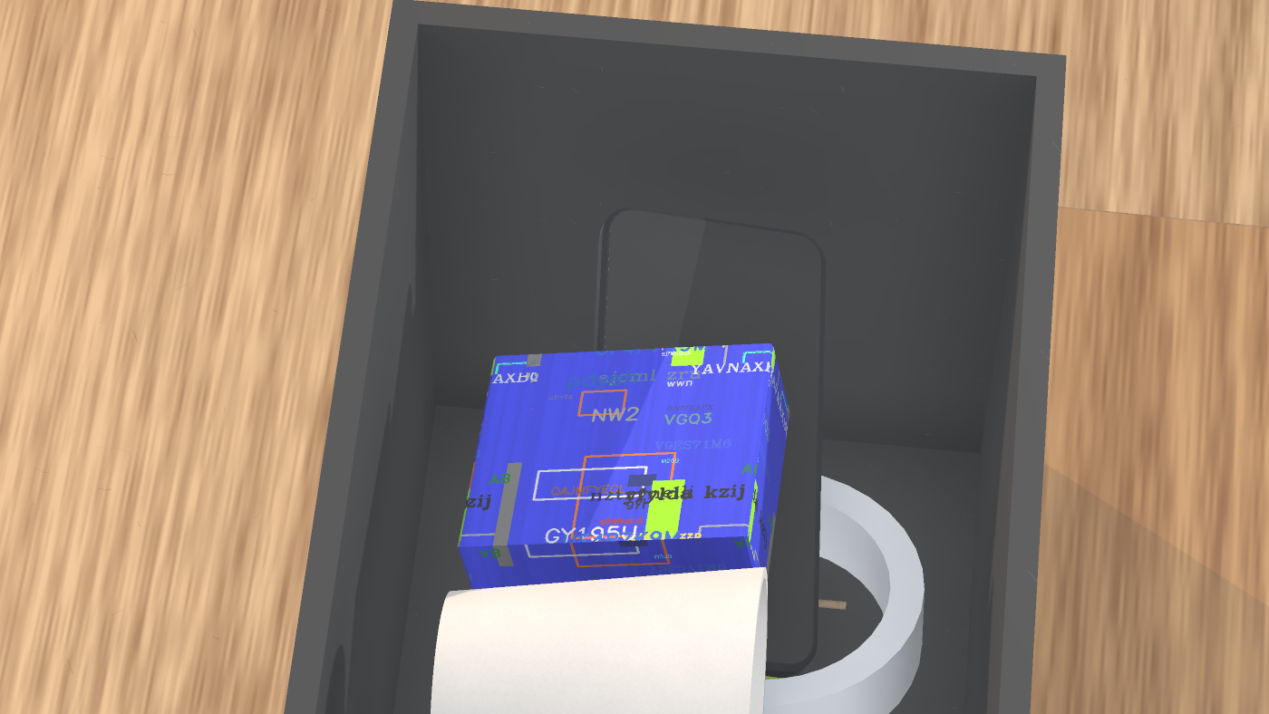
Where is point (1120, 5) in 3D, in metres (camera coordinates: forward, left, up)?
(2.669, -0.284, 0.205)

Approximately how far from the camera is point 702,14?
266.2 centimetres

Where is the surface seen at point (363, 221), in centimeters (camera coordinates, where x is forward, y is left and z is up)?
(131.4, 7.8, 3.9)

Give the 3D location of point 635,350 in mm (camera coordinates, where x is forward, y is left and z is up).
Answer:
(1346, 0, 2)

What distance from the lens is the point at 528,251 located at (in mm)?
1450

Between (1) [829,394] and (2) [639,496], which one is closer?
(2) [639,496]

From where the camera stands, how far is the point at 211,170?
2.60 m

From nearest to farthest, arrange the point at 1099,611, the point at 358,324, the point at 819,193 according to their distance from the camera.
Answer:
1. the point at 358,324
2. the point at 819,193
3. the point at 1099,611

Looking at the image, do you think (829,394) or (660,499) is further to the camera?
(829,394)

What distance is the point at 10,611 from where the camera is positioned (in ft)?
8.03

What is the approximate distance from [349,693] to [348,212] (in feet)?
4.20

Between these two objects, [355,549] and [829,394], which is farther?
[829,394]

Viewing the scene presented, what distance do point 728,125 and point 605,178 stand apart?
0.05 m

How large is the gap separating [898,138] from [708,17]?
1.29m

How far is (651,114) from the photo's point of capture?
54.31 inches

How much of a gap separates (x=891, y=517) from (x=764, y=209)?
0.372 feet

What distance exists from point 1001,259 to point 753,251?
0.09 metres

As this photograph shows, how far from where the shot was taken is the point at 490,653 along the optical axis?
4.094 ft

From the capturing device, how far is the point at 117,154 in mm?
2605

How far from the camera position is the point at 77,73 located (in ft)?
8.64

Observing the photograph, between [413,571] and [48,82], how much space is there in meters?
1.18

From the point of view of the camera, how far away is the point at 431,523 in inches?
59.50

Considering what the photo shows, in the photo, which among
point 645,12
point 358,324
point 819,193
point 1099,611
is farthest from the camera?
point 645,12
